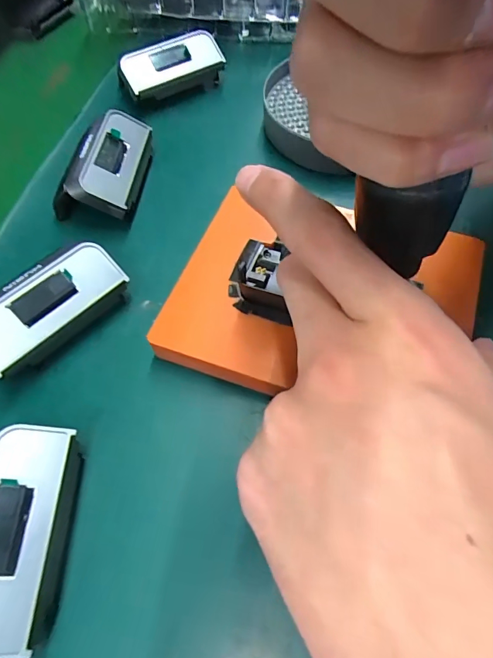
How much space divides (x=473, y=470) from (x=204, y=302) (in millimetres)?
136

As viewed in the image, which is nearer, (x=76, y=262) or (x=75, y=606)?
(x=75, y=606)

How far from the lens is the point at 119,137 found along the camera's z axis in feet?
0.84

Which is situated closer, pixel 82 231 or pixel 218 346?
pixel 218 346

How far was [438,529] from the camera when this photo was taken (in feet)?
0.28

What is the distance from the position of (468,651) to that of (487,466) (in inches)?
1.39

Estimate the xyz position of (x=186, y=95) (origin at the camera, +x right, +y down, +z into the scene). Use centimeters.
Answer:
(-4.6, -17.8, 31.4)

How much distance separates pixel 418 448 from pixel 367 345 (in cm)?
2.9

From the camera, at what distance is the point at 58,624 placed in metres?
0.15

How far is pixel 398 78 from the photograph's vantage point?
8.4 centimetres

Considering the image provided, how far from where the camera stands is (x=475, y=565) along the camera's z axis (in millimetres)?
81

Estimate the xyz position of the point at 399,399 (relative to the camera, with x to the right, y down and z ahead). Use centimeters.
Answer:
(3.8, 1.7, 10.1)

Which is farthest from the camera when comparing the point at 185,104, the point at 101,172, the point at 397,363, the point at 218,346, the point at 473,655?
the point at 185,104

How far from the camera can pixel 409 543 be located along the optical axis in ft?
0.29

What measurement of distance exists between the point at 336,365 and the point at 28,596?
132mm

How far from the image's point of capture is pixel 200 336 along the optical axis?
7.49 inches

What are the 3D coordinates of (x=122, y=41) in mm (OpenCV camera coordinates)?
(-115, -264, 380)

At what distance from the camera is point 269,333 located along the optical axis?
18.9cm

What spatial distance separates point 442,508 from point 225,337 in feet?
0.39

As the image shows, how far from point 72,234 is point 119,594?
196 millimetres

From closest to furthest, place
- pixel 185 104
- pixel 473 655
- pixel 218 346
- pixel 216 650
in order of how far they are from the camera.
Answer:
pixel 473 655 < pixel 216 650 < pixel 218 346 < pixel 185 104

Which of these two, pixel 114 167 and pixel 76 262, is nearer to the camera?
pixel 76 262

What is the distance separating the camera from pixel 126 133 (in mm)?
261
